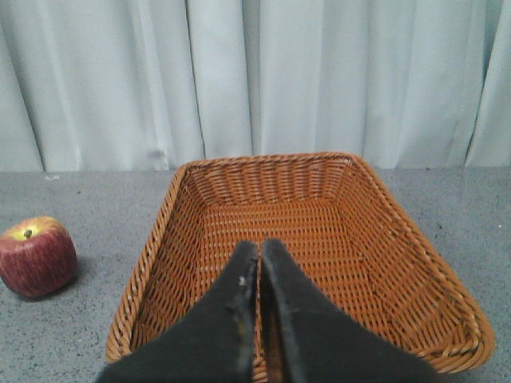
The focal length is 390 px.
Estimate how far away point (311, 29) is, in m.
0.561
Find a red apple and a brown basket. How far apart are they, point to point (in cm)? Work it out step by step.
Red apple: at (37, 254), depth ≈ 35.8 cm
Brown basket: at (323, 203), depth ≈ 51.5 cm
Offset across the image ≈ 28.7 cm
Depth offset = 51.5 − 35.8 = 15.7 cm
Total distance = √(offset across the image² + depth offset²) = √(28.7² + 15.7²) = 32.7 cm
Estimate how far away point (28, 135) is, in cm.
65.4
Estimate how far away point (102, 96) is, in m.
0.622
